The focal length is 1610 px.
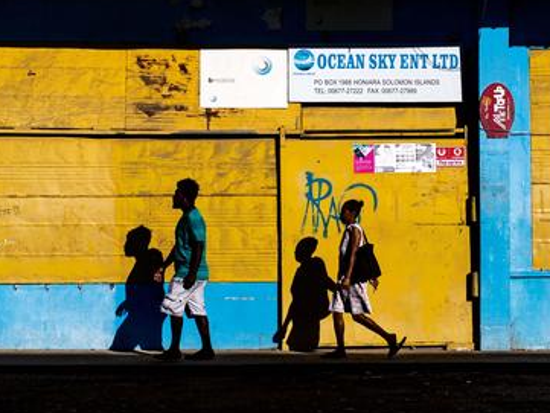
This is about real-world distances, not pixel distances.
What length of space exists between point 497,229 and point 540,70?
1.81 meters

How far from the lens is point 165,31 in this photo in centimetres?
1763

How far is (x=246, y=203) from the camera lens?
17.6m

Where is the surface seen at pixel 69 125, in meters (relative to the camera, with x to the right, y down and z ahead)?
(-2.25, -0.88, 17.62)

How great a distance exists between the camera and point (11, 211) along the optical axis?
17.6 metres

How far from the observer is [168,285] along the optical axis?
17.7m

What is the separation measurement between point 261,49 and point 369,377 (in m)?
4.24

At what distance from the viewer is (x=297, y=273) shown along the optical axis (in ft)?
57.6

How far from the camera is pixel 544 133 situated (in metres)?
17.6

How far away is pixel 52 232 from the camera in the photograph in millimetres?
17639

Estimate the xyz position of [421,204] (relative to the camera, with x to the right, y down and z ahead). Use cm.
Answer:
(160, -2, 1763)

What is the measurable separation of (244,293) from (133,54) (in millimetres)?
2888

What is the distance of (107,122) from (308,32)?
7.91ft

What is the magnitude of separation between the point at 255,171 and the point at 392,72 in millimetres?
1855

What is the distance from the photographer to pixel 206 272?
1628 cm

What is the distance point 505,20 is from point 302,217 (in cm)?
308

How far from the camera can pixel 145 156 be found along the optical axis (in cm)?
1762

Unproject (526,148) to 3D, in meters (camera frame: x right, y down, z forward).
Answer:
(2.75, -0.63, 17.59)
